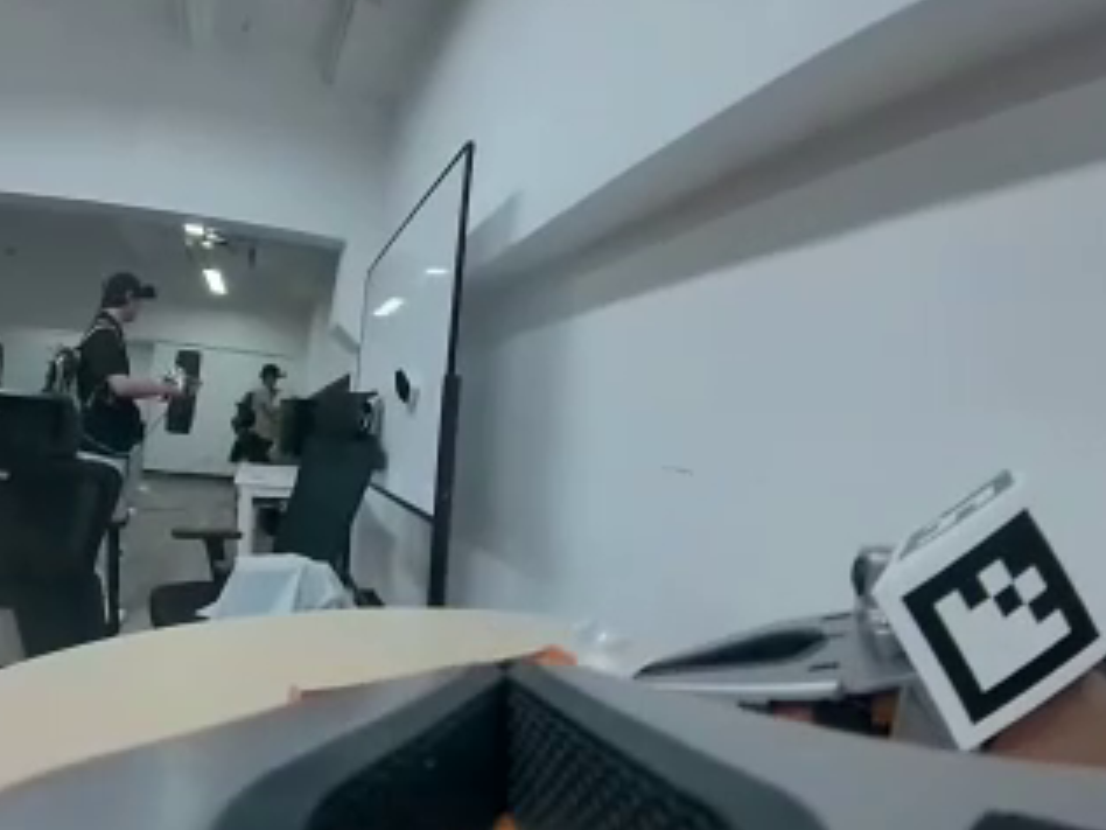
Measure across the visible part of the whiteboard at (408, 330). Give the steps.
Real span ≈ 91.0 cm
Opposite edges: (396, 500), (418, 203)
Span in pixels = √((418 − 396)² + (500 − 203)²) = 298 px
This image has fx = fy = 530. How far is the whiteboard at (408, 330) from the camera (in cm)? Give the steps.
Distance = focal length × real span ÷ span in pixels = 530 × 91.0 ÷ 298 = 161.8 cm
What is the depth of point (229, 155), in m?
2.724
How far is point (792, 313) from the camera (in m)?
0.719
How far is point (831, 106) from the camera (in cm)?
58.9
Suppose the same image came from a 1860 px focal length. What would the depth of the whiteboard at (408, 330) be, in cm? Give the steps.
Distance = focal length × real span ÷ span in pixels = 1860 × 91.0 ÷ 298 = 568.0 cm
